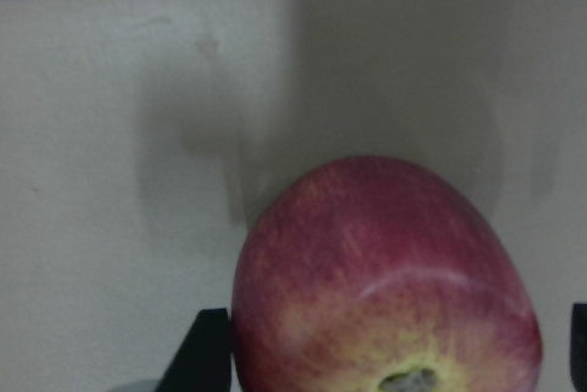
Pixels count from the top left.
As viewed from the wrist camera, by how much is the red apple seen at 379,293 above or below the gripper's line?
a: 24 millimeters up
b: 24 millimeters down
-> a
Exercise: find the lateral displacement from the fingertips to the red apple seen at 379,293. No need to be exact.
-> 7 millimeters to the left
